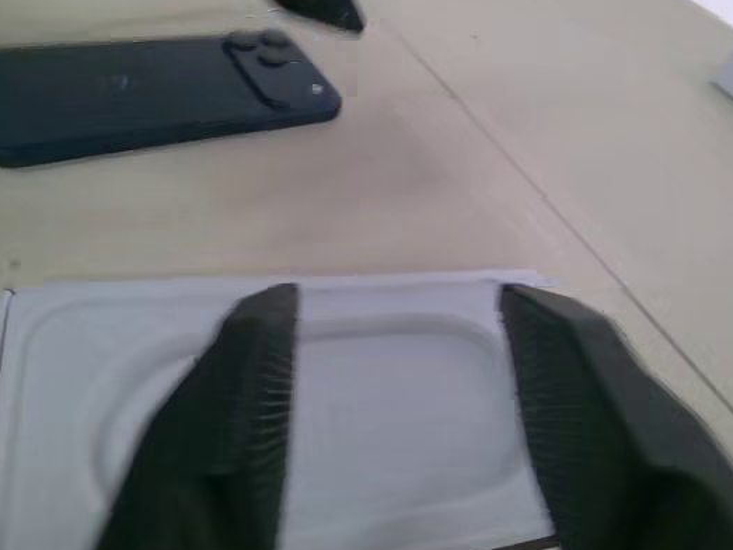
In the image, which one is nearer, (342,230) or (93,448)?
(93,448)

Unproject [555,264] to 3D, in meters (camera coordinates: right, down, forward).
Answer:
(0.084, -0.005, 0.249)

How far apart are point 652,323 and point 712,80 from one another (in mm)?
289

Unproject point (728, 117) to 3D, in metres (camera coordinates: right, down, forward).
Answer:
(0.256, -0.112, 0.393)

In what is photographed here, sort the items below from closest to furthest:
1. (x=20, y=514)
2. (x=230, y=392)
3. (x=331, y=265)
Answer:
1. (x=230, y=392)
2. (x=20, y=514)
3. (x=331, y=265)

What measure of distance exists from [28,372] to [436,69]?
28.2cm

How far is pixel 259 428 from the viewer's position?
6.6 cm

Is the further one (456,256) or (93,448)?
(456,256)

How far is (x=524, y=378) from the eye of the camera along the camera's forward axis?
3.41 inches

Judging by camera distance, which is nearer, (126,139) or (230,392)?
(230,392)

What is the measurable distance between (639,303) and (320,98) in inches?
6.88

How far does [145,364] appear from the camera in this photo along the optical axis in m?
0.136

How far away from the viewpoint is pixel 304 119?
0.262 meters

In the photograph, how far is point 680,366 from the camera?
22.7 cm

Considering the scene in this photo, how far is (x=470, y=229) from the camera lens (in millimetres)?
248

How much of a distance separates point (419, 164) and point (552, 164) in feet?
0.268

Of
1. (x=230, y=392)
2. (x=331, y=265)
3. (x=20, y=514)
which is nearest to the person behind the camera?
(x=230, y=392)

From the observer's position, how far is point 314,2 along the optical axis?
18.2 cm

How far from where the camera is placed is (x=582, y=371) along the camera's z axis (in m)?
0.068

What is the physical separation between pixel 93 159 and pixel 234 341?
18.0cm

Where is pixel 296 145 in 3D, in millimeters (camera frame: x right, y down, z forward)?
(-33, -60, 255)

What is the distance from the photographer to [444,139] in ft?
0.950

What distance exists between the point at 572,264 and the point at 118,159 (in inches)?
7.94
